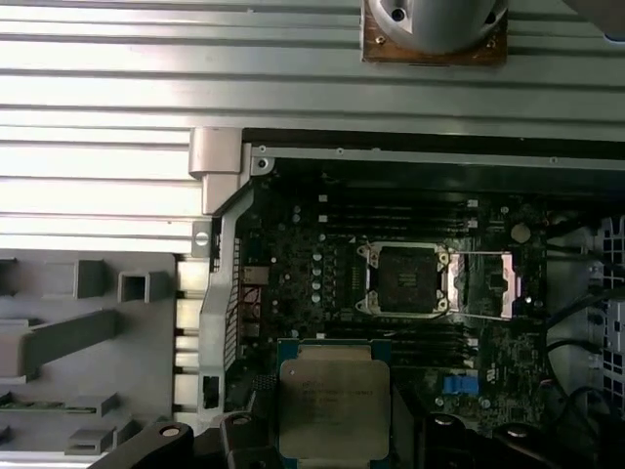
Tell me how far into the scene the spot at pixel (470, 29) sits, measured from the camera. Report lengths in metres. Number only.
0.383
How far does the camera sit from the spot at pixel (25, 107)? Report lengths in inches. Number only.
16.8
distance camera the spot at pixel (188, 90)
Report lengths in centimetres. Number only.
42.6
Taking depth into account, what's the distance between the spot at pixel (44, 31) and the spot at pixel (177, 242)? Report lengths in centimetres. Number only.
28.3
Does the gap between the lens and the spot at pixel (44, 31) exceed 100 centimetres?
no
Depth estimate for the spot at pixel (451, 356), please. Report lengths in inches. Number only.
15.2
